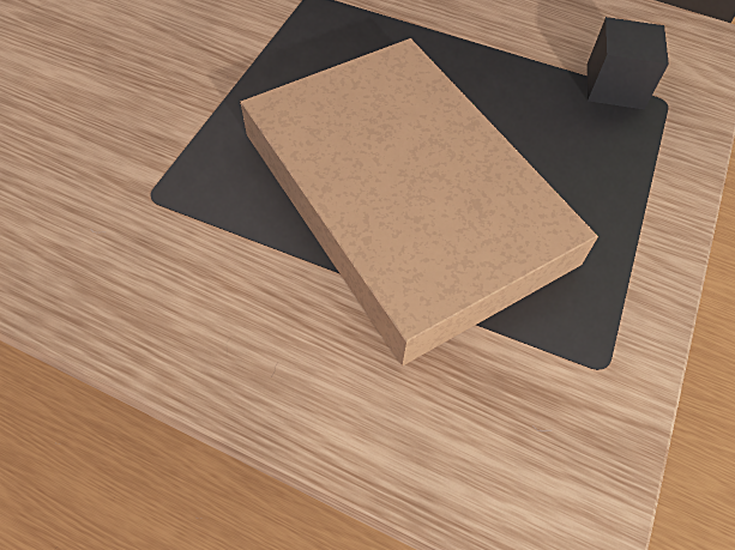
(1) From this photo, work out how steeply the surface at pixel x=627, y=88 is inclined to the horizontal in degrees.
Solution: 90
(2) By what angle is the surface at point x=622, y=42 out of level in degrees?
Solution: 0
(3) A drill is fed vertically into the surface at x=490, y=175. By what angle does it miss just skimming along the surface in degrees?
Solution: 90
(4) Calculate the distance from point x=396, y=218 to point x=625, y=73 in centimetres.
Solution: 22
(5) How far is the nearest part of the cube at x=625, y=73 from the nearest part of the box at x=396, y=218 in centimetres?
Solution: 11
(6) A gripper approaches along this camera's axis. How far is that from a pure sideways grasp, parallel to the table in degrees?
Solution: 59
